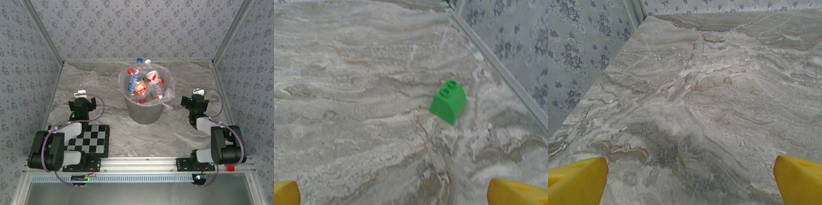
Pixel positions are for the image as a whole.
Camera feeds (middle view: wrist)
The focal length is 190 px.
Is the small green block at x=450, y=102 left or right of the gripper, and by how much in m? Use a full sentence.
=> To be in line with the small green block at x=450, y=102, the fingertips should slide 0.058 meters right.
How far to go forward till I'm level with the small green block at x=450, y=102 in m? Use a full sentence.
=> Along the gripper's pointing direction, the small green block at x=450, y=102 lies ahead of the fingertips by 0.113 meters.
In the tool frame, what's the up-or-down component of the offset to the small green block at x=450, y=102 from the tool axis in m? Use a full sentence.
=> To line the gripper up with the small green block at x=450, y=102 in its own frame, it must move 0.003 meters up.
